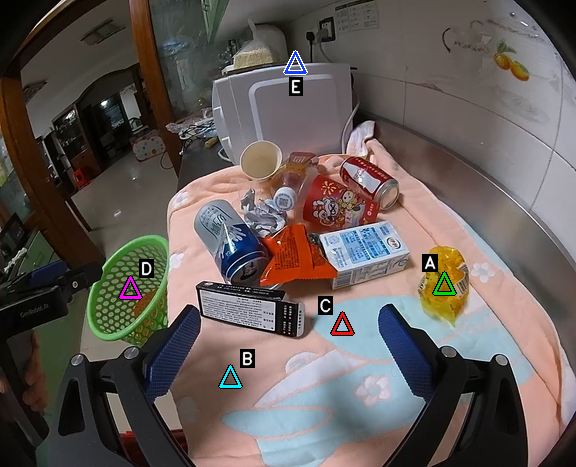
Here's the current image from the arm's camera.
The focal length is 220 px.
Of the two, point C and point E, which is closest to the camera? Point C.
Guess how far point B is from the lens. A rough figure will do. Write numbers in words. Twenty-one centimetres.
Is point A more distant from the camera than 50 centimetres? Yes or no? No.
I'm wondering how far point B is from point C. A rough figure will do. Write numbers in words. Fourteen centimetres.
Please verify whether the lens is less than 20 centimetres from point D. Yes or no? No.
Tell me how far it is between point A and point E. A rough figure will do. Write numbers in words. Forty-eight centimetres.
